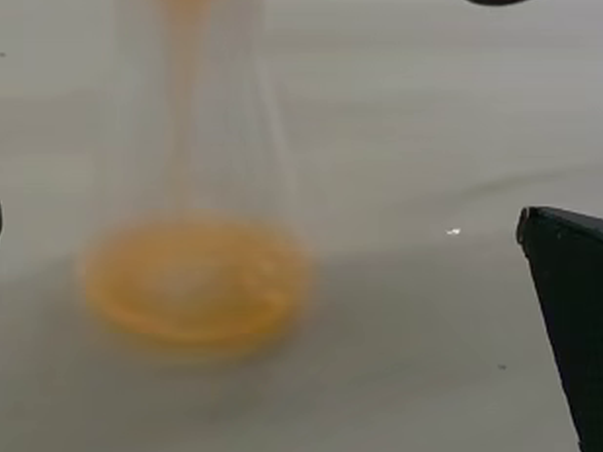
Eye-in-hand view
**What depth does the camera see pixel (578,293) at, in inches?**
3.6 in

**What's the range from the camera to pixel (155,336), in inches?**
10.1 in

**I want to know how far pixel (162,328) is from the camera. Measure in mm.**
260 mm

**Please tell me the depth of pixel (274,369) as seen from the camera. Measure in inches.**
9.9 in

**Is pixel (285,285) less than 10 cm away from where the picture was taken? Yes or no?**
No

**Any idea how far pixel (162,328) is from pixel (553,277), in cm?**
18.1 cm

